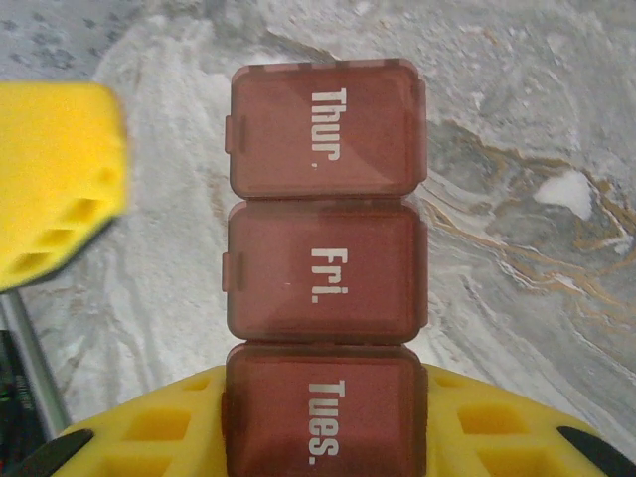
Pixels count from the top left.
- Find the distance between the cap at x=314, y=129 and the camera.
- It's about 7.7cm away.
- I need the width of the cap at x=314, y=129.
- About 2.7cm, judging by the image.
